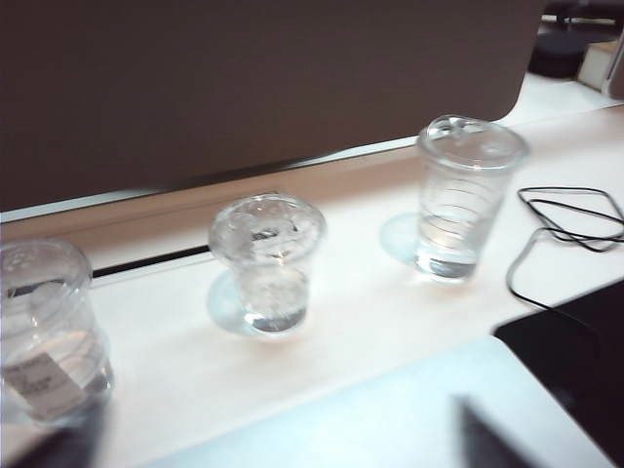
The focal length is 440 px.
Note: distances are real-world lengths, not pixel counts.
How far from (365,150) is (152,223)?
0.336m

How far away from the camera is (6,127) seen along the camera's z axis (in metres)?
0.459

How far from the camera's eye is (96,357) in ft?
1.069

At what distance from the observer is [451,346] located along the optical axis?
0.398m

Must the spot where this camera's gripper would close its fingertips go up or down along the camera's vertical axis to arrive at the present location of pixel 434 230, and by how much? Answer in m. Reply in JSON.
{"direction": "up", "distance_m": 0.042}

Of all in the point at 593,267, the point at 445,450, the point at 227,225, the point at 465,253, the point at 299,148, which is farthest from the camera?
the point at 299,148

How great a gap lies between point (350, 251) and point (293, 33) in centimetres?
25.4

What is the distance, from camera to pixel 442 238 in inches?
16.96

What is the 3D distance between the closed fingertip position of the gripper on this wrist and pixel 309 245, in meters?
0.262

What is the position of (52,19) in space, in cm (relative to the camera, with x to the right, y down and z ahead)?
(-25.0, -20.1, 41.2)

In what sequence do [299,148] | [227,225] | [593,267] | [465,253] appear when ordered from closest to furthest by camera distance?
1. [227,225]
2. [465,253]
3. [593,267]
4. [299,148]

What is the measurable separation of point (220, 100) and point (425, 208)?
0.894 feet

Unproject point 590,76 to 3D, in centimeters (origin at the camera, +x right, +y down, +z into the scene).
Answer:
(55.2, -32.4, 90.7)

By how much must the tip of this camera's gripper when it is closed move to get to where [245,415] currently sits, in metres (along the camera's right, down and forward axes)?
(-0.049, 0.103, 0.251)

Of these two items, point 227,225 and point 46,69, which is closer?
point 227,225

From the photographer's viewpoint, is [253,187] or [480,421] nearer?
[480,421]

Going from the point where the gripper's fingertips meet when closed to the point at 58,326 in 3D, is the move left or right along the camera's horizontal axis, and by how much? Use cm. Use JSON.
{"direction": "left", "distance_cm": 15.7}

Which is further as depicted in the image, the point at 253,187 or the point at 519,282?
the point at 253,187

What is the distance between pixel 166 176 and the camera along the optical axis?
56.3 cm

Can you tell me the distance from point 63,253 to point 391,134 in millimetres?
470

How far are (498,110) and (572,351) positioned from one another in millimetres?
430

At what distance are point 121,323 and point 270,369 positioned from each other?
15.4 centimetres

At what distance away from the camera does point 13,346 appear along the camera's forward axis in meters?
0.268

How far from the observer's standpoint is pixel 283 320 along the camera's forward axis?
0.404 m

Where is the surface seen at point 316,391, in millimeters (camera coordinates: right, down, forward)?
(-3, 128, 362)

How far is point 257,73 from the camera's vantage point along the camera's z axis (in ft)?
1.697

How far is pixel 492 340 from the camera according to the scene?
0.378m
